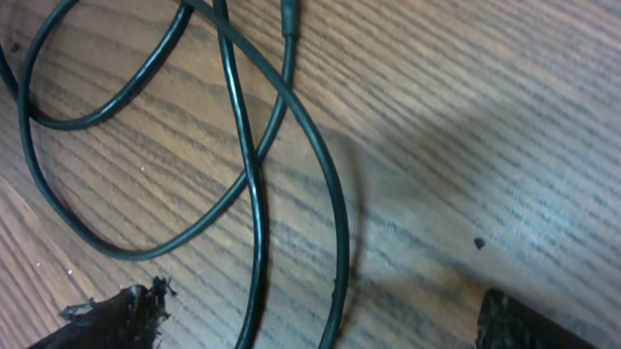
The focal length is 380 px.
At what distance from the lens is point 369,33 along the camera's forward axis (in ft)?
0.455

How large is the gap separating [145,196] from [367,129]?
99mm

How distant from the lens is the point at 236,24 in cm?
15.7

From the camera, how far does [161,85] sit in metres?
0.166

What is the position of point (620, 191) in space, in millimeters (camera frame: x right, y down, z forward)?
(94, 5, 109)

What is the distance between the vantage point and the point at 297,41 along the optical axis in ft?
0.483

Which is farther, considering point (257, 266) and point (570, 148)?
point (257, 266)

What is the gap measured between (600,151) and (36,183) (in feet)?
0.744

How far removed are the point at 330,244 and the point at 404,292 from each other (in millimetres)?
30

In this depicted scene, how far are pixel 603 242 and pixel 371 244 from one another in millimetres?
70

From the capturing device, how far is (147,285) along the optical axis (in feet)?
0.520

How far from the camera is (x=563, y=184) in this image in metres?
0.114

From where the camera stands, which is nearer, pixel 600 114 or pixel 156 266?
pixel 600 114

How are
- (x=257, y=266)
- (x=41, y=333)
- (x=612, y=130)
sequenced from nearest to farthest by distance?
(x=612, y=130)
(x=257, y=266)
(x=41, y=333)

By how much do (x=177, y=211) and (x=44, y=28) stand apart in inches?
4.75

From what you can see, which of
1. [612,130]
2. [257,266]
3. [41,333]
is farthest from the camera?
[41,333]

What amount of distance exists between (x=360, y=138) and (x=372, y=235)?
35mm

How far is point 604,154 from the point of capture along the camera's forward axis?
0.112 m

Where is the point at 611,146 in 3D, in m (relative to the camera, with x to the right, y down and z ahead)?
(0.092, -0.008, 0.111)

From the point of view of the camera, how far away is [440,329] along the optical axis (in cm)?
12.2

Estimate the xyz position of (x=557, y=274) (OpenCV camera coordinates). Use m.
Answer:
(0.076, 0.031, 0.113)

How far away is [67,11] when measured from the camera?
189 mm

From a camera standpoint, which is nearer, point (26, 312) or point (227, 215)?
point (227, 215)
